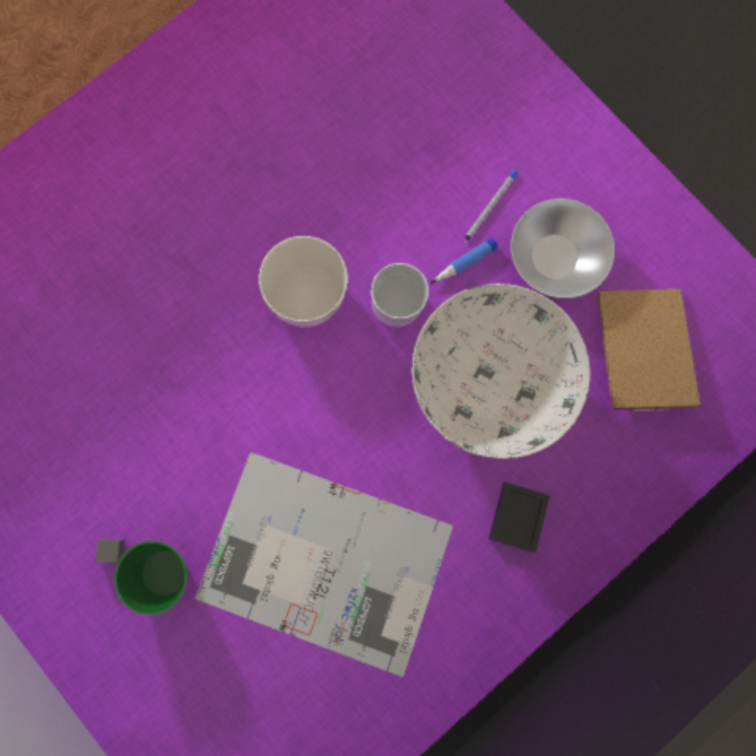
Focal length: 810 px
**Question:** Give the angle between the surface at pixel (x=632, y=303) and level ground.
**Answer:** 8 deg

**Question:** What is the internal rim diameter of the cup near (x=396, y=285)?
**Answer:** 0.074 metres

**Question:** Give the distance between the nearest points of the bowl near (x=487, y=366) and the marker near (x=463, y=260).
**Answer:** 0.078 metres

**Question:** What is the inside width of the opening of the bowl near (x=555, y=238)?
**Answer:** 0.141 metres

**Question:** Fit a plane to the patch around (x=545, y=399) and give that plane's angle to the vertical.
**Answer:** 39 deg

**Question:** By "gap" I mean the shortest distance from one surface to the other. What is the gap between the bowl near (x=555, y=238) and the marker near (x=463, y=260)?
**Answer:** 0.028 metres

